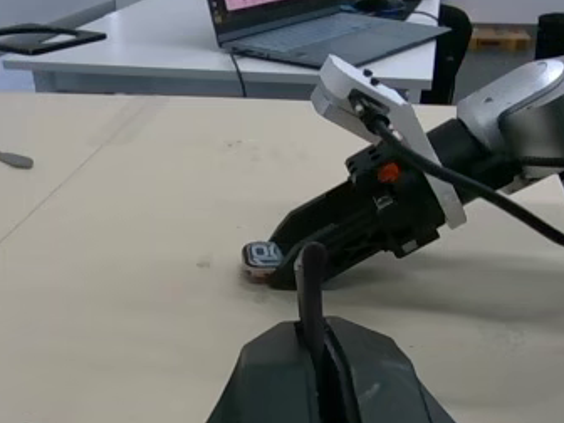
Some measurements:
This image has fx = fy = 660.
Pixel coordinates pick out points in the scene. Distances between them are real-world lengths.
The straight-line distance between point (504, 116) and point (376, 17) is 85.2 cm.
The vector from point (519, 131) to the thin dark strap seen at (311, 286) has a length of 29.7 cm.
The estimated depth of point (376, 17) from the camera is 116.8 cm.
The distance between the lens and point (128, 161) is 57.8 cm.
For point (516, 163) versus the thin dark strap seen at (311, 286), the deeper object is point (516, 163).
